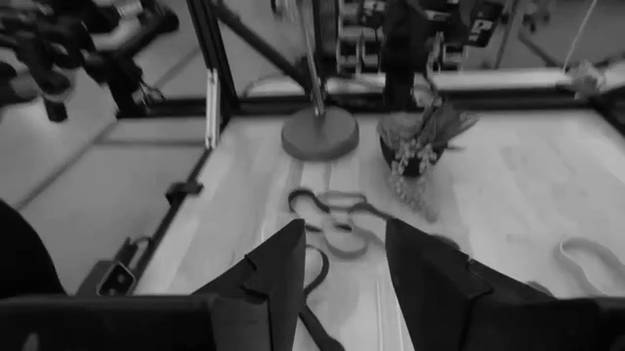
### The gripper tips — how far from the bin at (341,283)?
~11 inches.

